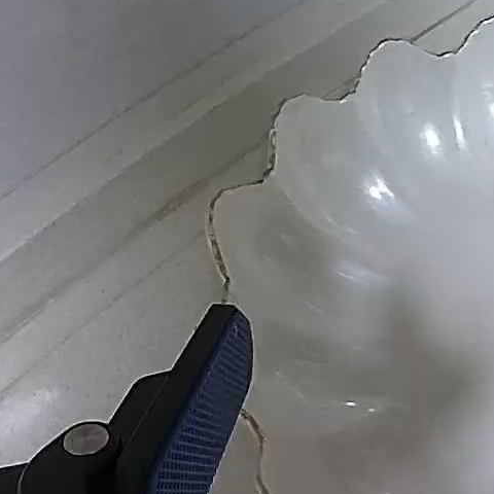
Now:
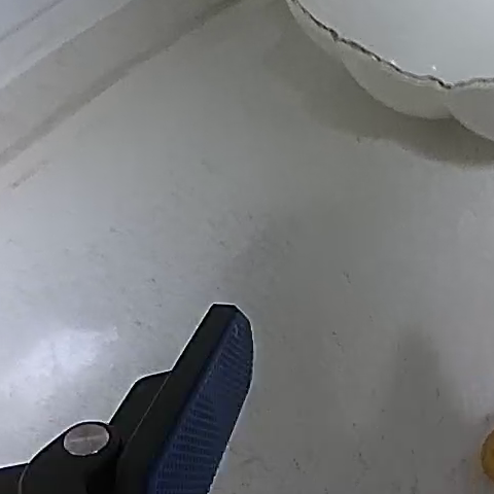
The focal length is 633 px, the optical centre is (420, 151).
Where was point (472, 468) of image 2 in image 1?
out of view
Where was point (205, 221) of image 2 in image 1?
out of view
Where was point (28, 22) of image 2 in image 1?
out of view
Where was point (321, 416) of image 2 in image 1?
out of view
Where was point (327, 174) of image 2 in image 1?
out of view
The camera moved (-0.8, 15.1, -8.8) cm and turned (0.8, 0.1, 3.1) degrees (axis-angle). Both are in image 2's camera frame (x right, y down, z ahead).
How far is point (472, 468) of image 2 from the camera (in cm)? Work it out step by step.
Same point in image 1: out of view, so can't triangulate
Estimated depth ≈ 19.6 cm
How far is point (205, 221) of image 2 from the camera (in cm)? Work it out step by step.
Same point in image 1: out of view, so can't triangulate
Estimated depth ≈ 28.4 cm
